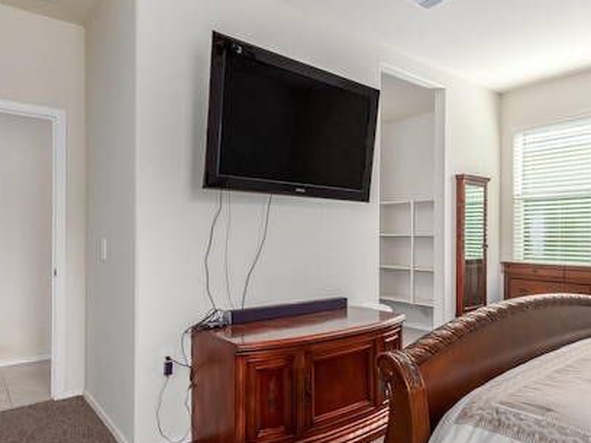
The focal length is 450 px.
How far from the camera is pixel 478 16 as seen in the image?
3279mm

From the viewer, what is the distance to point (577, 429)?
101cm

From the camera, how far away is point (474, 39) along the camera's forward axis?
3.67m

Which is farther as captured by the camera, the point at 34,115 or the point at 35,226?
the point at 35,226

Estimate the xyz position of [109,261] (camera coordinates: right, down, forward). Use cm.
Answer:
(-115, 25, 287)

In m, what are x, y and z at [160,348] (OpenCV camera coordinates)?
(-0.74, 0.70, 2.51)

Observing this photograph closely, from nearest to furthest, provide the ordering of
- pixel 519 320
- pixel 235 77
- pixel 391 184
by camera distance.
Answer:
pixel 519 320 → pixel 235 77 → pixel 391 184

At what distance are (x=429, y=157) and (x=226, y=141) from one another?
3.38 meters

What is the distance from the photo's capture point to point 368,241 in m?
3.55

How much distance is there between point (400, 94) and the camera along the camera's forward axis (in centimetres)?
489

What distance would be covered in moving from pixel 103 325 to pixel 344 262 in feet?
5.54

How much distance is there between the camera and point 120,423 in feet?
8.53

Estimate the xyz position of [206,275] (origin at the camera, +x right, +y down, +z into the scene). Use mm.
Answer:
(-519, 322, 2681)

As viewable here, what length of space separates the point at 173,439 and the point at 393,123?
4498 millimetres

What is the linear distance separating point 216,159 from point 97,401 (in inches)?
73.1

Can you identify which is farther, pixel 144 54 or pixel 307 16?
pixel 307 16

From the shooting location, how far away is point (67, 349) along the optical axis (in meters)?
3.29

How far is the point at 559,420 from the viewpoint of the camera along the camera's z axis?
3.44 ft

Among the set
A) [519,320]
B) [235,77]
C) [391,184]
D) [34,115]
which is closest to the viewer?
[519,320]

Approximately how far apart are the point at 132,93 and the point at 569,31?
3.24 m

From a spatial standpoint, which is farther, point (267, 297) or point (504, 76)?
point (504, 76)

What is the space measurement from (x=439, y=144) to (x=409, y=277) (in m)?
1.69

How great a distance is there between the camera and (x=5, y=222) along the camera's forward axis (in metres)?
4.32
